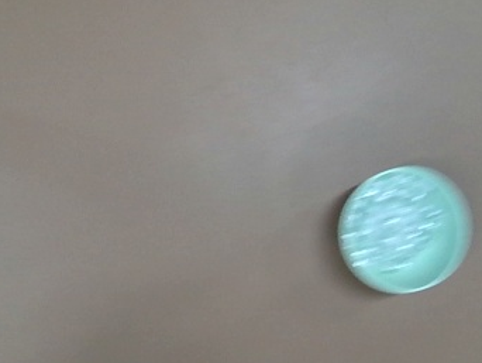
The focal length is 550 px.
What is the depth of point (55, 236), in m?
0.625
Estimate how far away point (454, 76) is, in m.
0.639
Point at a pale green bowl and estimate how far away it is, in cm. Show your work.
Position in the image: (403, 243)
Edges: (345, 260), (464, 200)
Span in pixels = sqrt((464 - 345)**2 + (260 - 200)**2) = 133 px
Physical span ~ 14.2 cm
Depth = focal length * physical span / span in pixels = 550 * 14.2 / 133 = 58.7 cm
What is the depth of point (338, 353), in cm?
63.5
